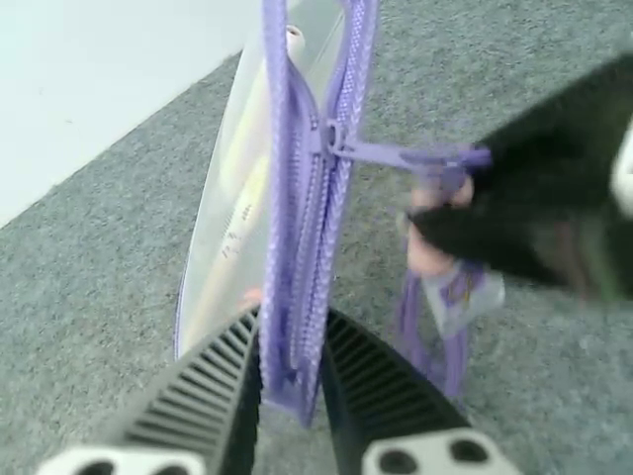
camera to pixel x=552, y=380 longer than camera to the slider located at x=331, y=139? Return JSON.
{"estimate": true}
0.2 meters: is pixel x=142, y=411 farther than that from the camera? Return JSON.
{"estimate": false}
Compute the depth of pixel x=465, y=138 in camera coordinates. In meters, please. Roughly is fine. Return JSON.
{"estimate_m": 0.29}
Say the depth of pixel x=199, y=147. In meters, please. Roughly is fine. Return JSON.
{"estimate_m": 0.38}
At what distance from the camera does pixel x=558, y=86 appear? In meters, please. Roughly is fine. Return JSON.
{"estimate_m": 0.29}
which one closer to camera, pixel x=504, y=445 or pixel x=97, y=241? Return JSON.
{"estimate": "pixel x=504, y=445"}
